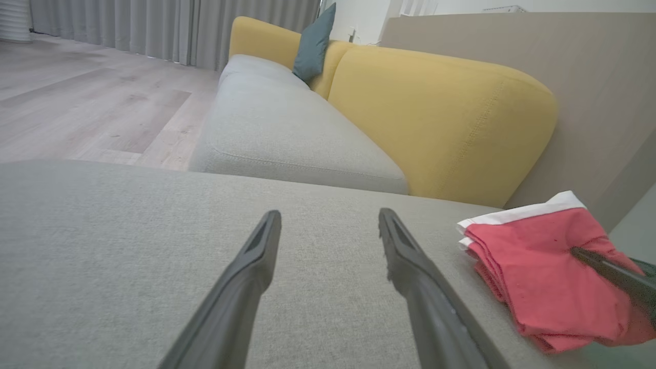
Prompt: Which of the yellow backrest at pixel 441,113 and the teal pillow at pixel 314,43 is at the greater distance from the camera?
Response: The teal pillow, by depth.

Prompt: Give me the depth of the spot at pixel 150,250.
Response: Maybe 21.6 cm.

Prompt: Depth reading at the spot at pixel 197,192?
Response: Somewhere near 31.6 cm.

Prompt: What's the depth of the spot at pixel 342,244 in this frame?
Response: It's roughly 29.1 cm from the lens.

